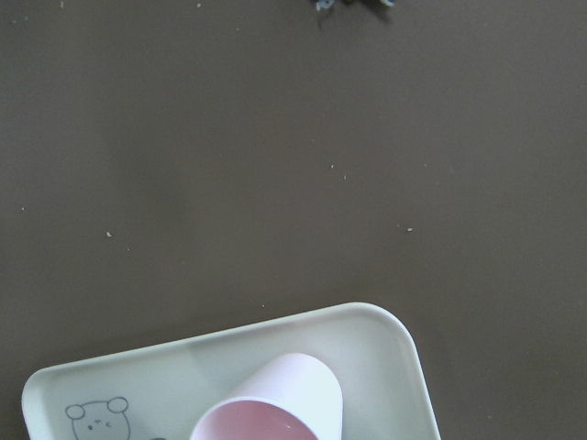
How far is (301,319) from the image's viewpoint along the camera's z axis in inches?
10.95

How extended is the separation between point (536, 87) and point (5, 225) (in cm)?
38.8

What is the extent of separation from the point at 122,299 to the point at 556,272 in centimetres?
28.8

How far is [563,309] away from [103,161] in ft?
1.033

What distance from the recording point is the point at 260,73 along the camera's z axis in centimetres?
27.4

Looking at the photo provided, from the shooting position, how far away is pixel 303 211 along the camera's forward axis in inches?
10.79

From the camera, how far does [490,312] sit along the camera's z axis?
250mm

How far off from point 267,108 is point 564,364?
234mm

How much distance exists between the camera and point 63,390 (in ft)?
1.099

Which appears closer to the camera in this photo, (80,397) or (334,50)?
(334,50)

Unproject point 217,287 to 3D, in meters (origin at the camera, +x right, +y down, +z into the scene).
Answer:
(-0.053, 0.048, 0.294)

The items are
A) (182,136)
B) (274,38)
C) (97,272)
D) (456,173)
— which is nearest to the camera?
(456,173)

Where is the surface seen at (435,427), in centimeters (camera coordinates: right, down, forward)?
(8.6, 12.8, 25.9)

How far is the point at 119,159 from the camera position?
1.006ft

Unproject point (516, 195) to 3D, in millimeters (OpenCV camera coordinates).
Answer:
(126, -13, 241)

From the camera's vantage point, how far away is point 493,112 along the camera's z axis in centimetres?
24.1

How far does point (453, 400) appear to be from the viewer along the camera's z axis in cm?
25.9

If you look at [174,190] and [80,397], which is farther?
[80,397]

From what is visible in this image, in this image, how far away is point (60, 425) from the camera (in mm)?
338

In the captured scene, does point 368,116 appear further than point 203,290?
No

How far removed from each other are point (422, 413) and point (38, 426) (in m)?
0.296

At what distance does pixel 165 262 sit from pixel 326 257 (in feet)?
0.386

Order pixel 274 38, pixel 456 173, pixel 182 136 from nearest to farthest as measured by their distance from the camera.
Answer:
pixel 456 173, pixel 274 38, pixel 182 136
